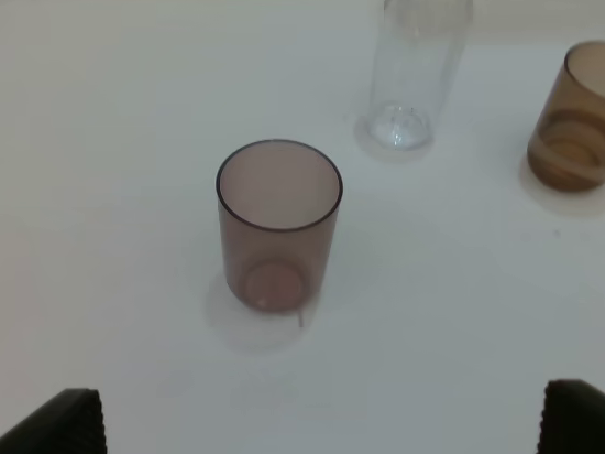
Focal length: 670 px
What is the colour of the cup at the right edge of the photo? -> The cup at the right edge is brown.
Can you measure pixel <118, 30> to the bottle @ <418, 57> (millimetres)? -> 276 mm
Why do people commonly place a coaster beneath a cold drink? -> A coaster protects the furniture from moisture that forms on the outside of the drink's container.
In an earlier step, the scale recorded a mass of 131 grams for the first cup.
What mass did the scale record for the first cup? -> 131 grams
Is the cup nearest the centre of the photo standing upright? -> Yes, it is upright.
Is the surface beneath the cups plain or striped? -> Plain
